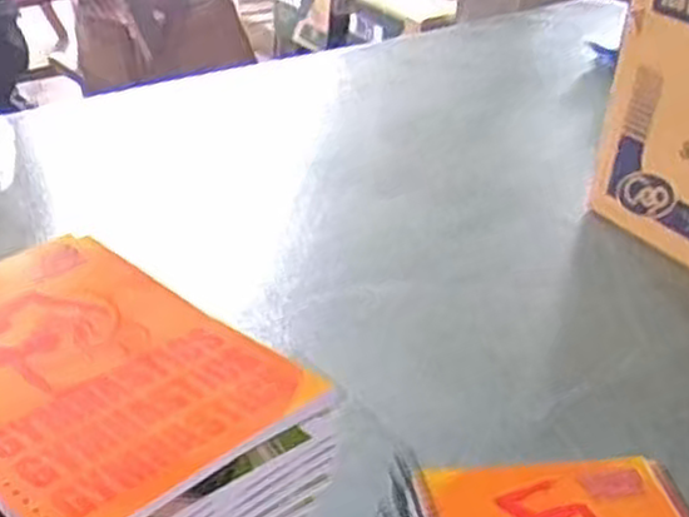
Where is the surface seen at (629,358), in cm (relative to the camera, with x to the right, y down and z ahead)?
(25.0, 9.0, 83.7)

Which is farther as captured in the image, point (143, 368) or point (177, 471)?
point (143, 368)

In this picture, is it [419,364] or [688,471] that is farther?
[419,364]

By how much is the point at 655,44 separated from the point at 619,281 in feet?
0.801

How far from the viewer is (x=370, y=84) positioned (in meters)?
1.729

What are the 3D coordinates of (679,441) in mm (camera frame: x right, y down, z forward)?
(266, 147, 753)

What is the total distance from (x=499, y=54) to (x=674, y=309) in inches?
33.47

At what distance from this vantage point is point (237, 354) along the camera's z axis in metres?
0.426

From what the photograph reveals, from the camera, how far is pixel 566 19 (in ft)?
5.588

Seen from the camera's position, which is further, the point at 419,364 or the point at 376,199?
the point at 376,199

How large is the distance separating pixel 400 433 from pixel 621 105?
20.00 inches

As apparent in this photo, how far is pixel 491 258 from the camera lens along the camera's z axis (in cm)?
108.5

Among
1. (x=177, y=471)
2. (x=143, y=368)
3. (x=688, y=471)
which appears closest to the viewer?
(x=177, y=471)

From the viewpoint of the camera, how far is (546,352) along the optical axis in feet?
2.905

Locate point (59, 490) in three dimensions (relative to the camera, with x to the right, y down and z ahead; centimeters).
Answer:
(-10.8, 8.8, 33.8)

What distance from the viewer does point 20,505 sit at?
330mm

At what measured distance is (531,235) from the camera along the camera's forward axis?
1133mm

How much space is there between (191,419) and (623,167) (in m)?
0.803

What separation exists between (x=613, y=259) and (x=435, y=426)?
394 millimetres

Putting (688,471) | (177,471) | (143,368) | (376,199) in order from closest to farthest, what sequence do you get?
(177,471), (143,368), (688,471), (376,199)

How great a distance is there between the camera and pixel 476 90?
1.654m

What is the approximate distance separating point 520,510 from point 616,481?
0.069 metres

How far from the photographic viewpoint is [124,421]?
1.241 feet
